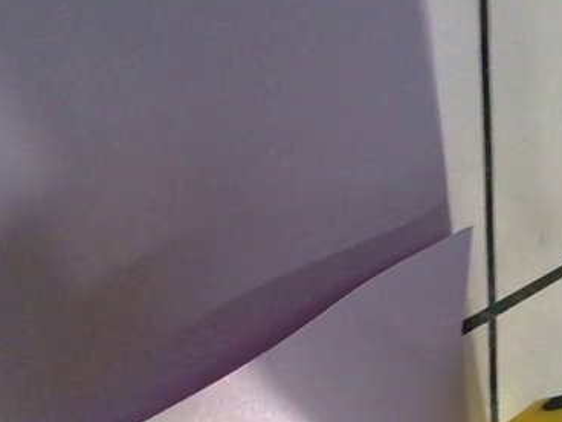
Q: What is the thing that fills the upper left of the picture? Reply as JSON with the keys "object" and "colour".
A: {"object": "sheet of paper", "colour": "purple"}
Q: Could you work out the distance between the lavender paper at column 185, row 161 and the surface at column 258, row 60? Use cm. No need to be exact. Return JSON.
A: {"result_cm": 2}
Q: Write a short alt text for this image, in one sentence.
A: Close-up of purple paper with a raised edge, lying on a pale surface with black lines.
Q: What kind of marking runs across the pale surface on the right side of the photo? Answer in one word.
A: Lines
